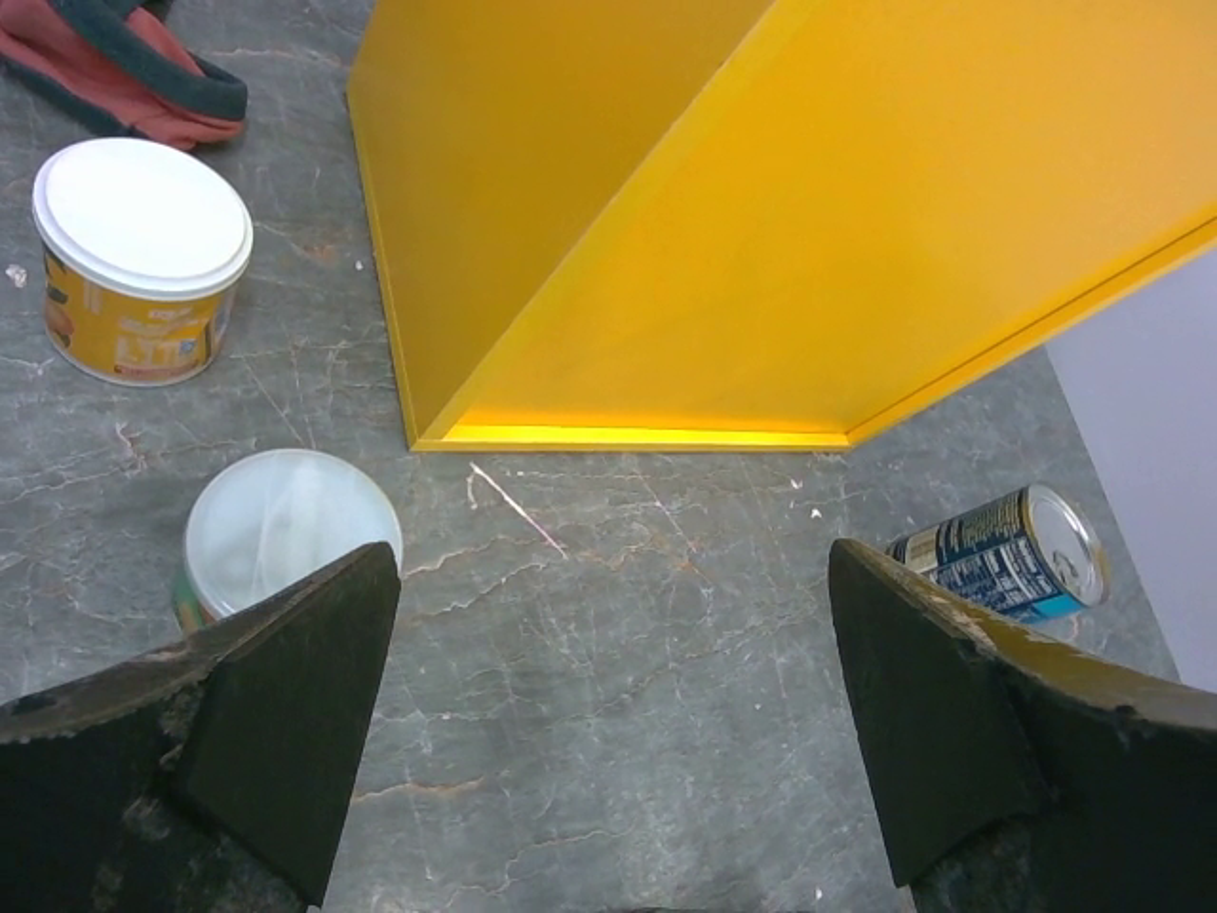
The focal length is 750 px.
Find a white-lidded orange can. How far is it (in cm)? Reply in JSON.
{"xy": [145, 233], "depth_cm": 25.5}
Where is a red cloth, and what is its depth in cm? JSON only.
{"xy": [40, 42], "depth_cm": 31.0}
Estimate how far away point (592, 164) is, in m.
0.238
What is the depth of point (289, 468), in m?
0.250
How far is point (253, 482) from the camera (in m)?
0.242
